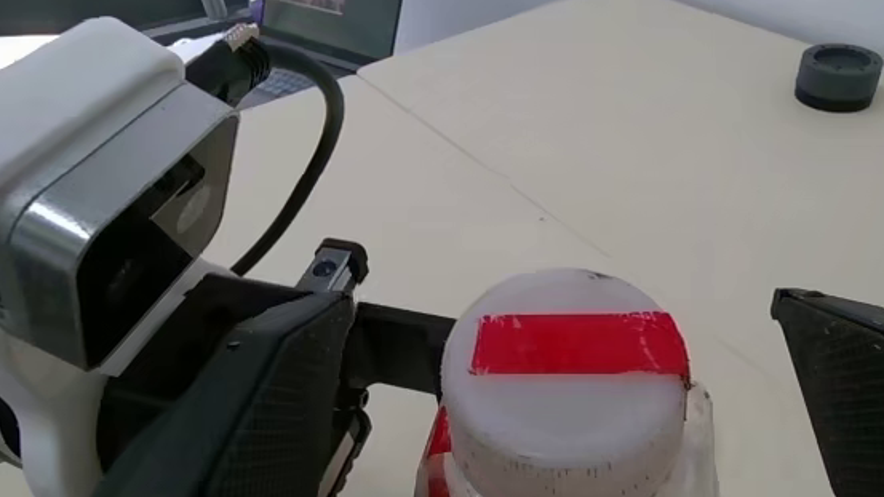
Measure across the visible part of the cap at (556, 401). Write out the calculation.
Actual size ≈ 3.7 cm
Opposite edges: (443, 401), (684, 401)
Apparent size = 684 - 443 = 241 px
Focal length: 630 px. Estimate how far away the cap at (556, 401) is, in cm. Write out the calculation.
Distance = focal length × actual size / apparent size = 630 × 3.7 / 241 = 9.7 cm
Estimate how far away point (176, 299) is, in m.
0.138
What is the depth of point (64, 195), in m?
0.094
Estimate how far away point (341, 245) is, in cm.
16.5
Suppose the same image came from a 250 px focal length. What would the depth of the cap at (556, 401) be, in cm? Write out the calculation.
Distance = focal length × actual size / apparent size = 250 × 3.7 / 241 = 3.8 cm
